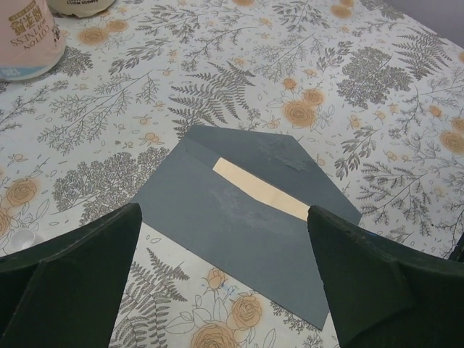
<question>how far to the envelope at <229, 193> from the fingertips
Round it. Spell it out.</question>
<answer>Sixteen centimetres.</answer>
